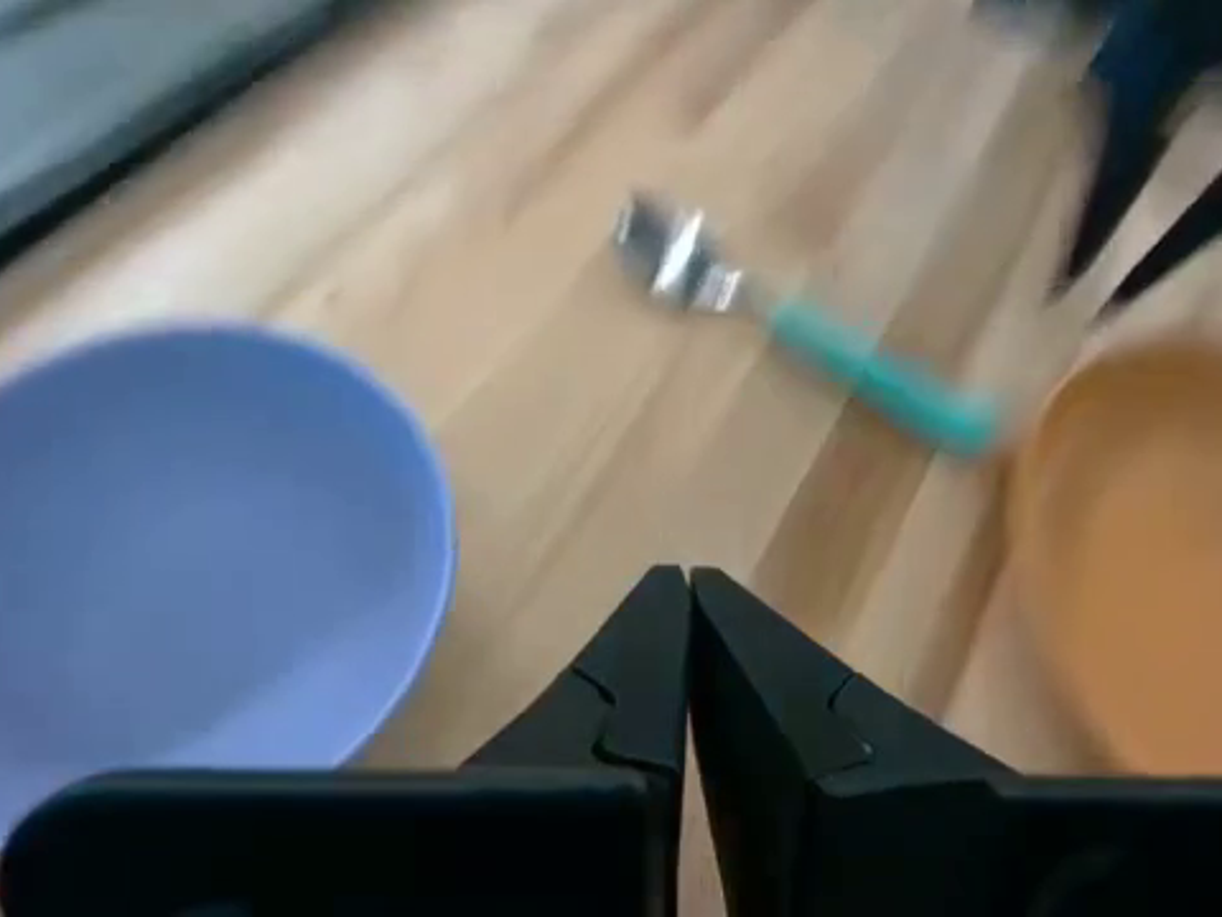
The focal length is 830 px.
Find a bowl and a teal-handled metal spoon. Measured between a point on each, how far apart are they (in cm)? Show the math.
Bowl: at (230, 518), depth ~ 27.2 cm
Teal-handled metal spoon: at (660, 238), depth ~ 39.5 cm
Difference across the image ~ 19.4 cm
Depth difference = 39.5 - 27.2 = 12.3 cm
Distance = sqrt(difference across the image**2 + depth difference**2) = sqrt(19.4**2 + 12.3**2) = 23.0 cm
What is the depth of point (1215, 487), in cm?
38.0
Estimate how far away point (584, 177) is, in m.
0.41
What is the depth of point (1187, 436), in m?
0.39
